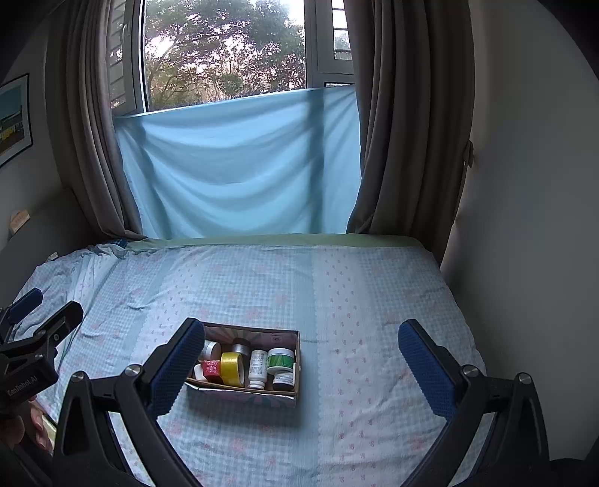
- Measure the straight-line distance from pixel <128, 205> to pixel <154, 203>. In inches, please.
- Estimated: 7 inches.
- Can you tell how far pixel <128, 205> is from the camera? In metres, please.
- It's about 1.02 metres away.
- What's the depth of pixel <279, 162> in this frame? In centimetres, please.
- Somewhere near 102 centimetres.
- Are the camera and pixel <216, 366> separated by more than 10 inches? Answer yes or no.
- Yes.
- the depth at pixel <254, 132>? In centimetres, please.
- 92 centimetres.
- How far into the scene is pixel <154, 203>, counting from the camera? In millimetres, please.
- Pixel <154, 203> sits about 1153 millimetres away.
